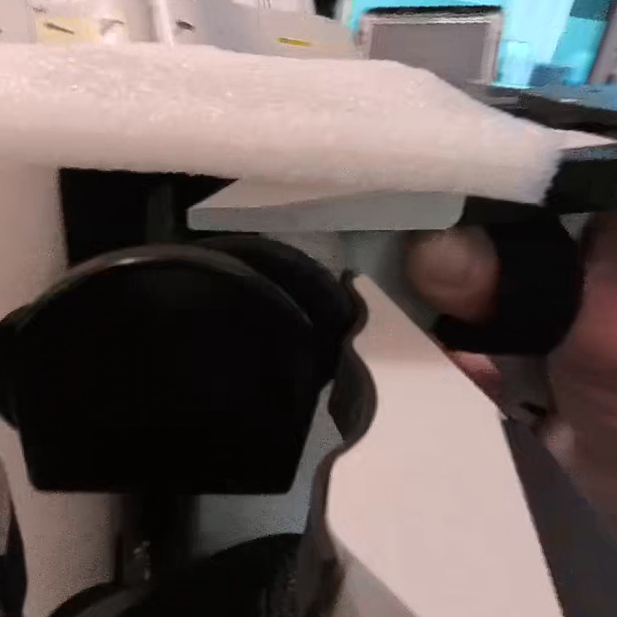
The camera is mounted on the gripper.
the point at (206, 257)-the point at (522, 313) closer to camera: The point at (206, 257)
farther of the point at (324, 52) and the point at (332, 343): The point at (324, 52)
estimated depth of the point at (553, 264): 6.4 inches
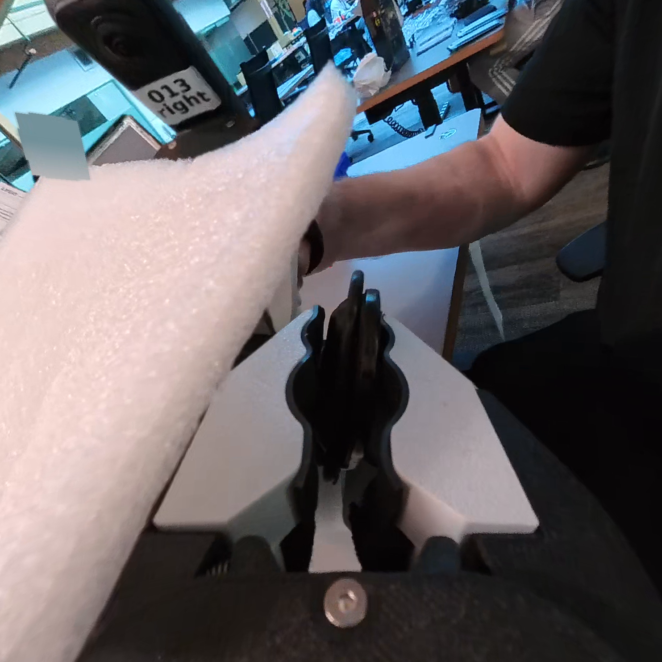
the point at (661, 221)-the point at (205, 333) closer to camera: The point at (205, 333)
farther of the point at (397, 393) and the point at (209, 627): The point at (397, 393)
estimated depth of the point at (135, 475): 2.8 inches
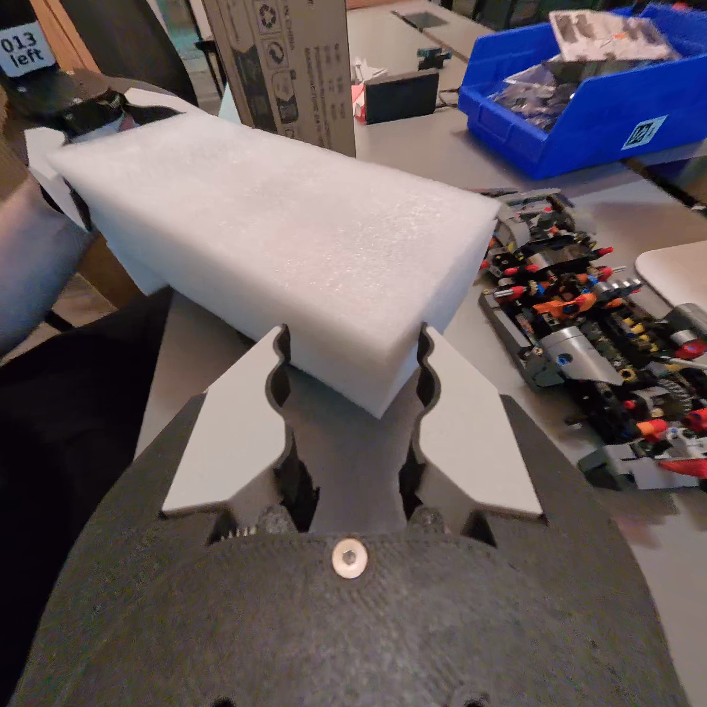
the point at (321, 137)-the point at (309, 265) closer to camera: The point at (309, 265)
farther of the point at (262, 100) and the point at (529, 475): The point at (262, 100)
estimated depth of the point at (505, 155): 16.4 inches
